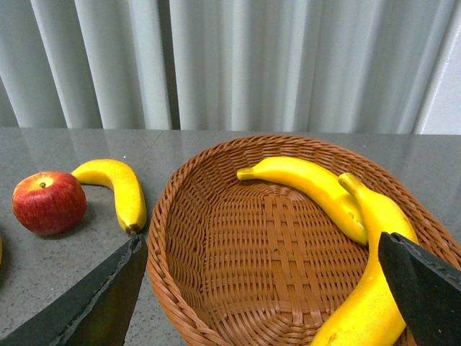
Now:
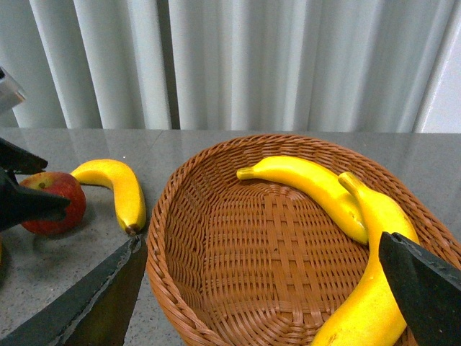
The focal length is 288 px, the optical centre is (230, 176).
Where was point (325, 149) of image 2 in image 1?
[325, 150]
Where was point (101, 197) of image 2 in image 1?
[102, 197]
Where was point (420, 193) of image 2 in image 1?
[419, 194]
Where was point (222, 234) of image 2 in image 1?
[223, 234]
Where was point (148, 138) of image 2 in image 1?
[148, 138]
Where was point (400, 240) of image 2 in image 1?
[399, 240]
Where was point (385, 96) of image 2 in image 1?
[384, 98]
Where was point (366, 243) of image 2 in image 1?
[365, 243]
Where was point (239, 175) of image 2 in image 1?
[239, 175]
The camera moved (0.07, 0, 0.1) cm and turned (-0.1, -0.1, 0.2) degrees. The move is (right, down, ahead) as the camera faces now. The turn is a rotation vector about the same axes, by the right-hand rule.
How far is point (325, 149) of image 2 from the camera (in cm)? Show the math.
Match in image 1: (325, 150)
Lens distortion: small
Without the rotation = (325, 150) rotated by (0.1, 0.1, -0.2) degrees = (325, 149)
Disparity in x = 325 - 325 = 0 px, too small to triangulate
Estimated depth ≈ 38.7 cm
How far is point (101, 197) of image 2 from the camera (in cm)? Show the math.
Match in image 1: (102, 197)
Lens distortion: small
Without the rotation = (102, 197) rotated by (0.1, 0.1, -0.2) degrees = (103, 197)
Disparity in x = 103 - 101 = 2 px, too small to triangulate
Estimated depth ≈ 39.6 cm
